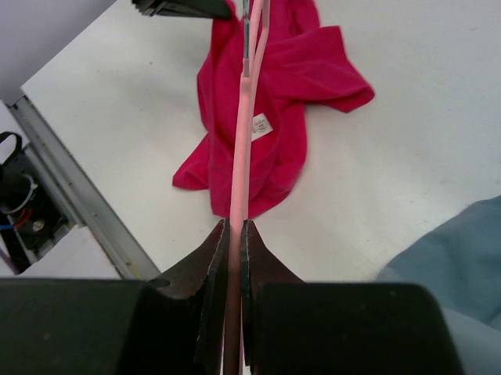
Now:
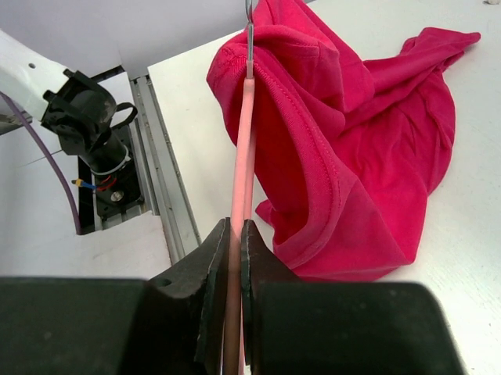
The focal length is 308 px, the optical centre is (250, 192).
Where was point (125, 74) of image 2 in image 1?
[1, 102]
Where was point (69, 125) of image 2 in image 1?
moved
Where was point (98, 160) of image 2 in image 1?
[5, 200]
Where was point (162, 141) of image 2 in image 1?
[64, 156]
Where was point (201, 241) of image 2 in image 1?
[131, 232]
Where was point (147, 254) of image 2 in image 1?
[88, 264]
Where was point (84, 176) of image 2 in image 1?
[0, 220]
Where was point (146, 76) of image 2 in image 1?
[24, 97]
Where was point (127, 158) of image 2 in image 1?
[34, 185]
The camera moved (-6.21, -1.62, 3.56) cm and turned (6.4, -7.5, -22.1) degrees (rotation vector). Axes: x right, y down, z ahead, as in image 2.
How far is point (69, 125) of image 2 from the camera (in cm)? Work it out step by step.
In image 1: it moved, so can't triangulate
Depth by eye ≈ 38.5 cm
